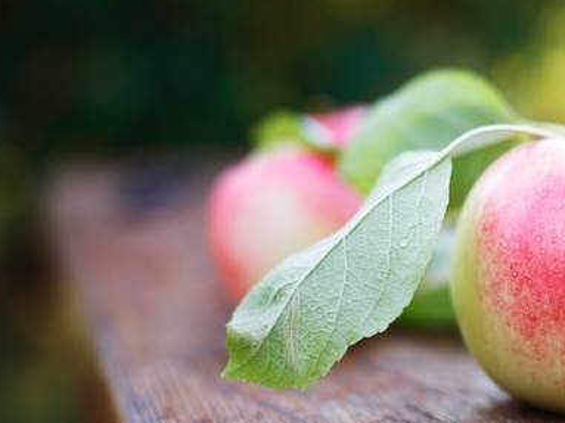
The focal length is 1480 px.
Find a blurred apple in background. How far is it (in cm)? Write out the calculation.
Pixel: (281, 199)
Edge pixels: (220, 273), (363, 106)
Size in pixels = sqrt((363 - 220)^2 + (273 - 106)^2) = 220 px
Real size: about 7.3 cm
Distance = focal length * real size / size in pixels = 1480 * 7.3 / 220 = 49.1 cm
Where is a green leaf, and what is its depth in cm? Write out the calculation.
Pixel: (350, 271)
Edge pixels: (238, 378), (539, 127)
Size in pixels = sqrt((539 - 238)^2 + (378 - 127)^2) = 392 px
Real size: about 9.4 cm
Distance = focal length * real size / size in pixels = 1480 * 9.4 / 392 = 35.5 cm
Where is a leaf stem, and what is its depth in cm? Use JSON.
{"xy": [499, 134], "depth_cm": 42.0}
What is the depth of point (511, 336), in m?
0.370
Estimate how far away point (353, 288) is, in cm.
35.6
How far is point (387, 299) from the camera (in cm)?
35.3
